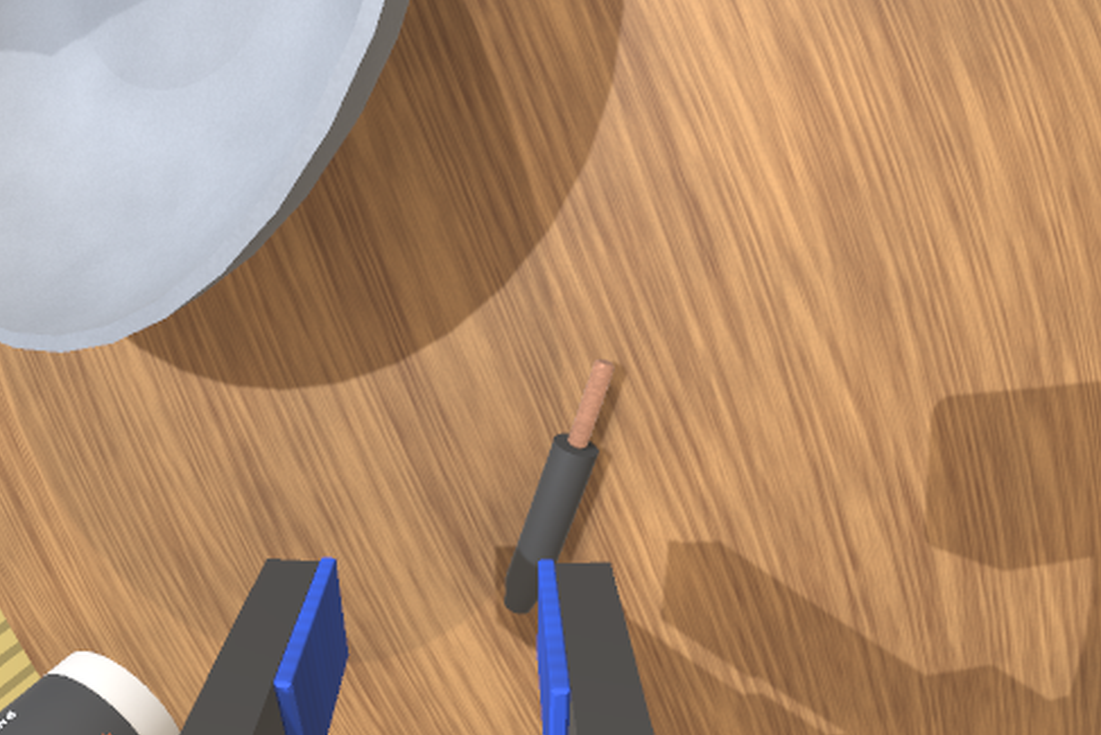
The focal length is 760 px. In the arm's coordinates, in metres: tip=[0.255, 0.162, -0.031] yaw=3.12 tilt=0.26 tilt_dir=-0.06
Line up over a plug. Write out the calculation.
Plug: at (557, 496)
Spot straight below the gripper: (513, 484)
Gap right in the picture ≈ 0.011 m
Gap up in the picture ≈ 0.002 m
Picture right, in the arm's axes = (cos(yaw), sin(yaw)) = (cos(3.12), sin(3.12)) = (-1.000, 0.022)
Picture up, in the arm's axes = (-sin(yaw), cos(yaw)) = (-0.022, -1.000)
Move = gap right * picture right + gap up * picture up = 0.011 * (-1.000, 0.022) + 0.002 * (-0.022, -1.000) = (-0.011, -0.002) m
Target = tip + move = (0.255, 0.162) + (-0.011, -0.002) = (0.244, 0.160) m
Distance to move = sqrt((-0.011)^2 + (-0.002)^2) = 0.011 m
Lined up already (within 0.02 m)? 0.011 < 0.02, so yes
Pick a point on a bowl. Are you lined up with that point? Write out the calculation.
Bowl: at (118, 12)
Spot straight below the gripper: (513, 484)
Gap right in the picture ≈ -0.094 m
Gap up in the picture ≈ 0.104 m
Picture right, in the arm's axes = (cos(yaw), sin(yaw)) = (cos(3.12), sin(3.12)) = (-1.000, 0.022)
Picture up, in the arm's axes = (-sin(yaw), cos(yaw)) = (-0.022, -1.000)
Move = gap right * picture right + gap up * picture up = -0.094 * (-1.000, 0.022) + 0.104 * (-0.022, -1.000) = (0.092, -0.106) m
Target = tip + move = (0.255, 0.162) + (0.092, -0.106) = (0.347, 0.056) m
Distance to move = sqrt(0.092^2 + (-0.106)^2) = 0.140 m
Lined up (within 0.02 m)? 0.140 >= 0.02, so no
